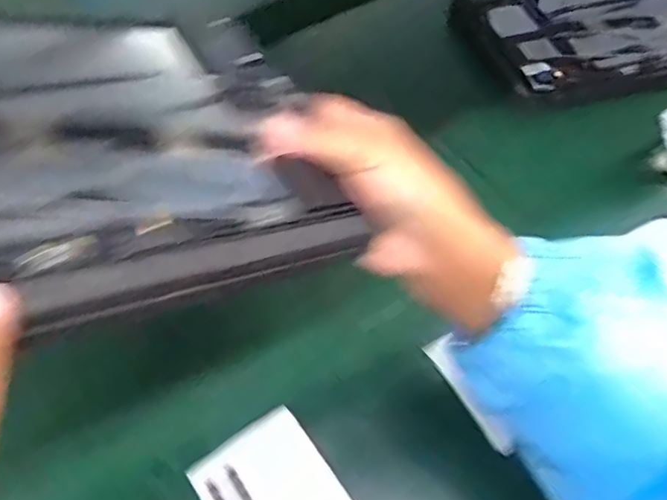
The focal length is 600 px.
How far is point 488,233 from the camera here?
0.969 ft

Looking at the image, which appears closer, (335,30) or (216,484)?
(216,484)

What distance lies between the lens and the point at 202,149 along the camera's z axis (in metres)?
0.256

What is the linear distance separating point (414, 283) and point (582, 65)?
1.254 ft

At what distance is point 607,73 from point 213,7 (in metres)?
0.762

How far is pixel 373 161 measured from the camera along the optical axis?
0.904 feet

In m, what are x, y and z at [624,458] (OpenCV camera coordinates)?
(0.123, 0.090, 0.290)

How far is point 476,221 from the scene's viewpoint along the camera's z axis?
0.293 meters

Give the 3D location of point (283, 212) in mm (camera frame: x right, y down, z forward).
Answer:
(-22, -16, 253)

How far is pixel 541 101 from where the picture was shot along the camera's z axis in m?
0.547

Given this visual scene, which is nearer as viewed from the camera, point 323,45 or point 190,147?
point 190,147

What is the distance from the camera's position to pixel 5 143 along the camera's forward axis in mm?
209

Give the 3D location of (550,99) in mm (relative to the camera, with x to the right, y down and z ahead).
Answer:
(183, -131, 543)

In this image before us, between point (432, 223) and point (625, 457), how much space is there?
0.130 metres

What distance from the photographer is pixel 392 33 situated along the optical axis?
0.669 metres

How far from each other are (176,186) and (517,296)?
160mm

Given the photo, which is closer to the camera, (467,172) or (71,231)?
(71,231)

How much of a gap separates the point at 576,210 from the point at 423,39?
8.99 inches

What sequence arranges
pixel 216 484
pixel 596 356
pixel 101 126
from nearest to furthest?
pixel 101 126 < pixel 596 356 < pixel 216 484

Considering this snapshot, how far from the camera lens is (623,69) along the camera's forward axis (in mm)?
583

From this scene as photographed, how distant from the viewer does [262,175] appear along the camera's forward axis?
0.861 feet

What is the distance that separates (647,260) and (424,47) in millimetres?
384

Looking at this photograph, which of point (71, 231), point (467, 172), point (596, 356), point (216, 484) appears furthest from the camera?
point (467, 172)
